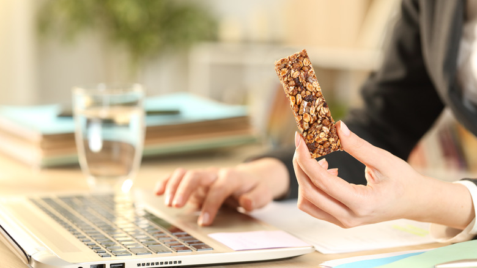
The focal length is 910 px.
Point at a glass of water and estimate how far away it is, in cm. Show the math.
Position in the image: (109, 134)
Endpoints: (106, 84), (111, 190)
Span in the image = sqrt((111 - 106)^2 + (190 - 84)^2) = 106 px
Physical span ≈ 14.9 cm
Depth = focal length * physical span / span in the image = 910 * 14.9 / 106 = 127.9 cm
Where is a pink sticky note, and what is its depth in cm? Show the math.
Position in the image: (257, 240)
Endpoints: (208, 235), (309, 245)
Span in the image = sqrt((309 - 208)^2 + (245 - 235)^2) = 101 px
Physical span ≈ 10.8 cm
Depth = focal length * physical span / span in the image = 910 * 10.8 / 101 = 97.3 cm
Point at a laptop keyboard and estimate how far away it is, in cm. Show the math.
Position in the image: (117, 226)
Endpoints: (30, 199), (210, 249)
Span in the image = sqrt((210 - 30)^2 + (249 - 199)^2) = 187 px
Physical span ≈ 20.8 cm
Depth = focal length * physical span / span in the image = 910 * 20.8 / 187 = 101.2 cm
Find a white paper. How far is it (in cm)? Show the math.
Position in the image: (343, 236)
Endpoints: (252, 214), (433, 241)
Span in the image = sqrt((433 - 252)^2 + (241 - 214)^2) = 183 px
Physical span ≈ 21.4 cm
Depth = focal length * physical span / span in the image = 910 * 21.4 / 183 = 106.4 cm
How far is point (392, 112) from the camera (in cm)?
143.1
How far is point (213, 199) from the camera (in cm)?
108.2
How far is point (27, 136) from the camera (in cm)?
145.1
